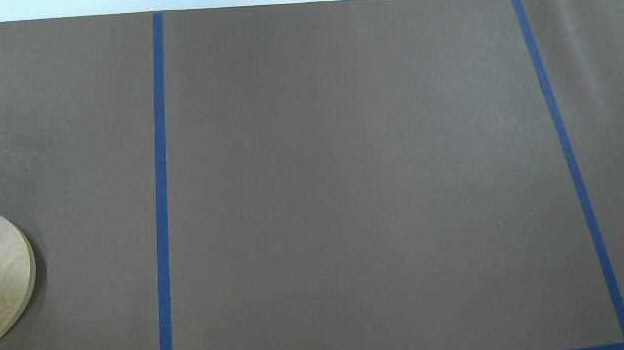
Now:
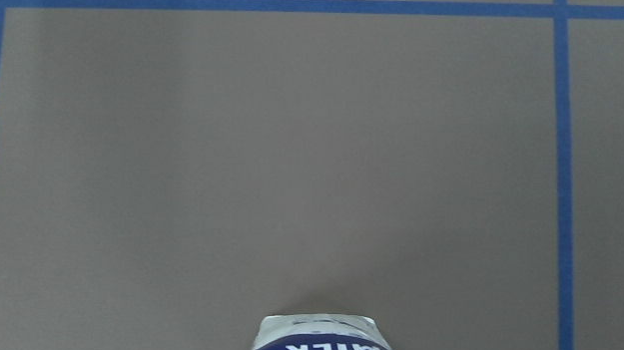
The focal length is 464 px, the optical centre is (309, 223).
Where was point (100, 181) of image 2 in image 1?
out of view
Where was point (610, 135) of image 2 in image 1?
out of view
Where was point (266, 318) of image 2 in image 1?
out of view
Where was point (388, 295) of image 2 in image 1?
out of view
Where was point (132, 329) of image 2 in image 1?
out of view
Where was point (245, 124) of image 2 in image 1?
out of view
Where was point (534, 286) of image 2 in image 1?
out of view
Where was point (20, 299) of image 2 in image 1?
out of view
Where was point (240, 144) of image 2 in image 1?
out of view
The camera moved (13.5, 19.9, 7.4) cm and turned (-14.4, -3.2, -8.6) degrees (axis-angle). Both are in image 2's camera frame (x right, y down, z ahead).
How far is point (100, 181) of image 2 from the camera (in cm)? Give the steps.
Same point in image 1: out of view, so can't triangulate
Estimated depth: about 32.4 cm
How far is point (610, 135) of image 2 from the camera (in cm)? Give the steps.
Same point in image 1: out of view, so can't triangulate
Estimated depth: about 33.6 cm
